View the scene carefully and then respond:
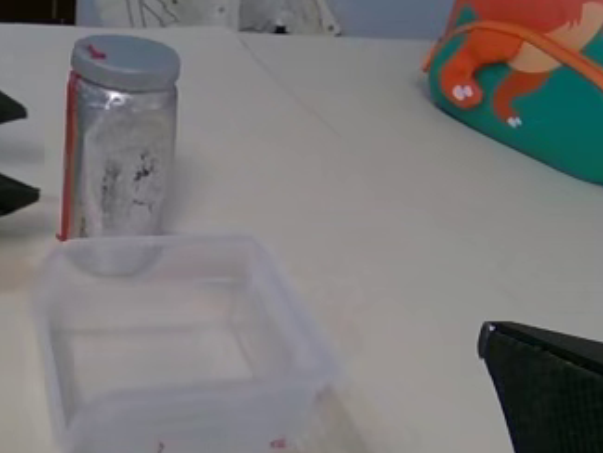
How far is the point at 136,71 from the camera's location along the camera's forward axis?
0.32 metres

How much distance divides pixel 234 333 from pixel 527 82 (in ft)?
1.23

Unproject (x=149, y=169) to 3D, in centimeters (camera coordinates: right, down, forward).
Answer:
(-7.2, -2.7, 34.3)

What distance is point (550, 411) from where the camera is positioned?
9.0cm

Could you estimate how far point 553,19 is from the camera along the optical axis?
61.3cm

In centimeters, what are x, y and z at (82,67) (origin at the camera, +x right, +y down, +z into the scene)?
(-9.6, -7.0, 31.7)

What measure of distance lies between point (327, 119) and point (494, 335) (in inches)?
20.38

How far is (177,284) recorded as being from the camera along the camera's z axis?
34.5 centimetres

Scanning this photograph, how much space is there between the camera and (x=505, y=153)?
624 mm

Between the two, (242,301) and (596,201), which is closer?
(242,301)

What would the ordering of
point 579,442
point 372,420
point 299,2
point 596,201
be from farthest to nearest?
point 299,2 → point 596,201 → point 372,420 → point 579,442

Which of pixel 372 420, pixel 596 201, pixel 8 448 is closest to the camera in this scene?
pixel 8 448

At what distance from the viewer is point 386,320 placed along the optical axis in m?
0.39

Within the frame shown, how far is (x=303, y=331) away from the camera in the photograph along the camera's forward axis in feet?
0.98

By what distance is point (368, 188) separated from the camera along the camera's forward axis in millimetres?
518

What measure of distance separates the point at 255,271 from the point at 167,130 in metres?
0.08

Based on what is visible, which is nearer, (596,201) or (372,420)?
(372,420)

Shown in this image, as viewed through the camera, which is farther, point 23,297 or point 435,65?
point 435,65

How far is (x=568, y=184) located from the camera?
23.42 inches

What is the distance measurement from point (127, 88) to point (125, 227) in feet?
0.23

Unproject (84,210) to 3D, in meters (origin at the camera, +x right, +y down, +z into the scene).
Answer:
(-0.104, -0.008, 0.346)

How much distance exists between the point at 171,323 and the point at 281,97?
334 millimetres

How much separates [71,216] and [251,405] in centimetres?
15.1
